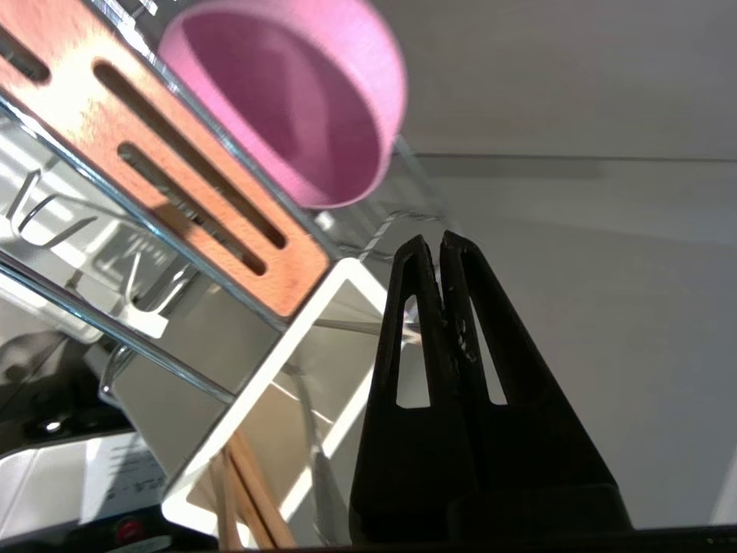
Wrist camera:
- Of the box at pixel [338, 280] and point [140, 117], which has the smaller depth?
- point [140, 117]
- Say which is more distant from the camera: point [139, 522] or point [279, 296].
- point [139, 522]
- From where the camera stands, is point [300, 265] or point [28, 332] closer?
- point [300, 265]
- Measured from the camera, is point [662, 444] farther than point [195, 306]? Write 1 for yes and 0 for no.
- 0
